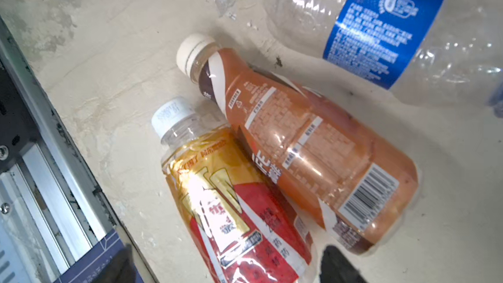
1. To stop the blue-labelled bottle near <411, 34> from being pushed sideways into the white cap near <174, 111>, which side of the blue-labelled bottle near <411, 34> should a stopper go on, left or right, as the camera sees it?
Left.
2. Which side edge of the image does the blue-labelled bottle near <411, 34> fail to be nearer to than the white cap near <174, 111>, right or left?
Left.
3. To slide the brown bottle near <341, 171> toward the centre of the photo, which side of it should you push on, right or left?
Right.
